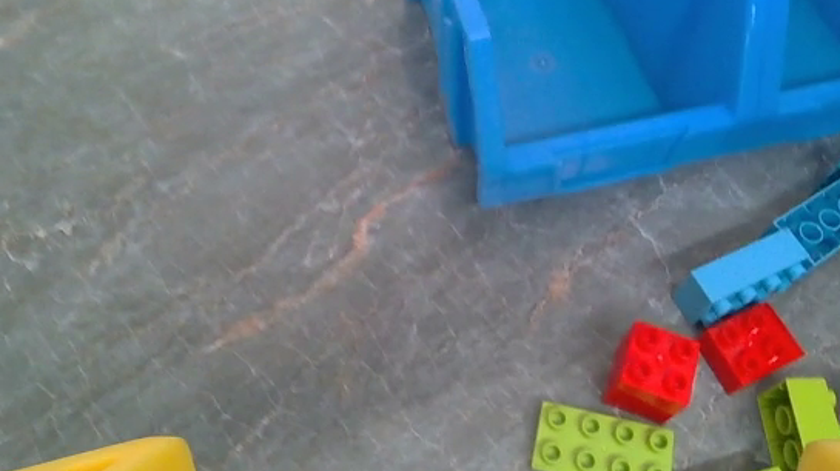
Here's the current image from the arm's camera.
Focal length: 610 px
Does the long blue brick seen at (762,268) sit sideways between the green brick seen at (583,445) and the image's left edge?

no

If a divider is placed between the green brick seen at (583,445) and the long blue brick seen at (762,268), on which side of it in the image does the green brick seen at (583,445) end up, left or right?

left

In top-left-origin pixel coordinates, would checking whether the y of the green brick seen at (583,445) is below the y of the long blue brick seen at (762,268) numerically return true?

no

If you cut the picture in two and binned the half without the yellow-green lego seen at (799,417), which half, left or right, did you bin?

left

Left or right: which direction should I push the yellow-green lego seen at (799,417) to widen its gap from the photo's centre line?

right

